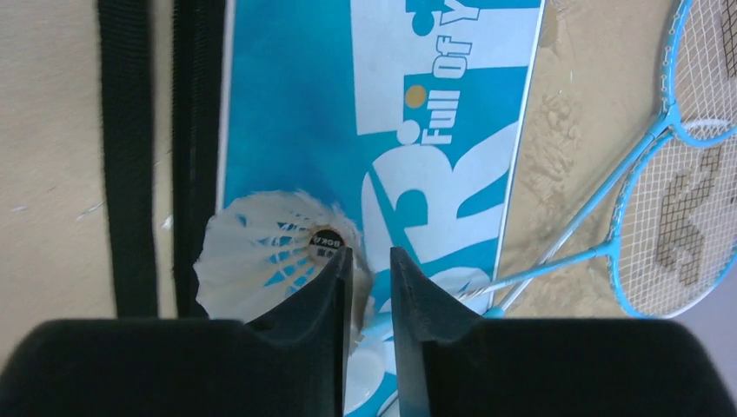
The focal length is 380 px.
fingertip approach distance the shuttlecock	19 mm
fingertip-to-shuttlecock lateral offset	left: 45 mm
